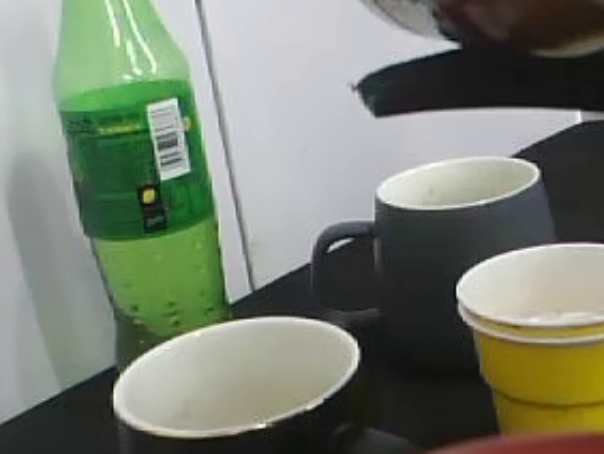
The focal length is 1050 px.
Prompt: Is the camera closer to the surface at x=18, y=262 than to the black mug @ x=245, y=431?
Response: no

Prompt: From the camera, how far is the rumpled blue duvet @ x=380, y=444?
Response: This image doesn't seem to have a rumpled blue duvet in it.

